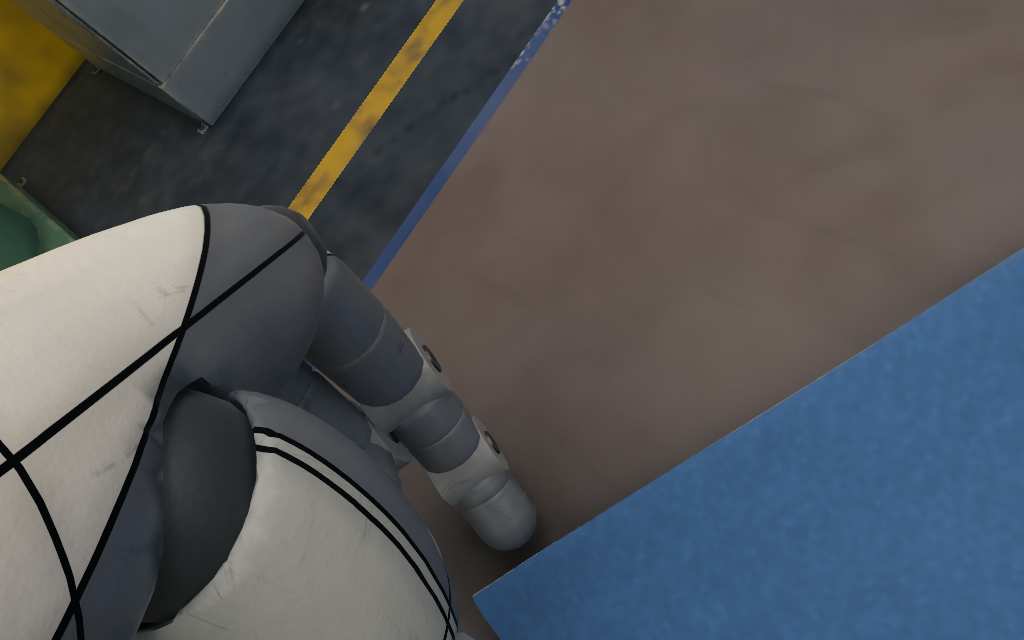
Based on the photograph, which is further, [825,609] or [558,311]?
[558,311]

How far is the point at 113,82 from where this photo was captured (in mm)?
2144

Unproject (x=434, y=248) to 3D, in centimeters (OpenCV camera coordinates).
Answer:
(-2.4, -2.2, 26.1)

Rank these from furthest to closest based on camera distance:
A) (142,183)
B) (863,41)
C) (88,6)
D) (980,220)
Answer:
(142,183) > (88,6) > (863,41) > (980,220)

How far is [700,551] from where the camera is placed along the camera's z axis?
18.0 centimetres

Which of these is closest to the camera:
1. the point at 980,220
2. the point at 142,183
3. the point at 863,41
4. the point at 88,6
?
the point at 980,220

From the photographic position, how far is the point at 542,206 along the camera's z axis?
24.7 cm

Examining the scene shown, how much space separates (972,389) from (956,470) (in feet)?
0.055

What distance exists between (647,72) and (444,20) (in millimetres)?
1465

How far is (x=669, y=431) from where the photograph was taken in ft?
0.657

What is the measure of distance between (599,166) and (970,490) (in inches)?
5.10

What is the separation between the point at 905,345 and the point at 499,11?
1498 millimetres

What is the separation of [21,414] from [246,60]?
1.937 metres

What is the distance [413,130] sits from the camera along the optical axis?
60.01 inches

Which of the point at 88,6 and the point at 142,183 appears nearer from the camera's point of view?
the point at 88,6

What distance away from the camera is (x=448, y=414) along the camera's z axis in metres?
0.182

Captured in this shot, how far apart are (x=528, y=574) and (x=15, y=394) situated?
13.9 cm

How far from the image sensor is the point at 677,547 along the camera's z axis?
182 mm

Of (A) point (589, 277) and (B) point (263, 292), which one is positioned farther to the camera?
(A) point (589, 277)

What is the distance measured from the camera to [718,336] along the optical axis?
204 mm

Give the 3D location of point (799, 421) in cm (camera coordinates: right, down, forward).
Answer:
(6.1, 2.2, 17.6)

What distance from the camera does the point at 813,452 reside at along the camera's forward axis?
175mm

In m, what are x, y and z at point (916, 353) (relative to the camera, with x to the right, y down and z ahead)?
(0.083, 0.007, 0.171)
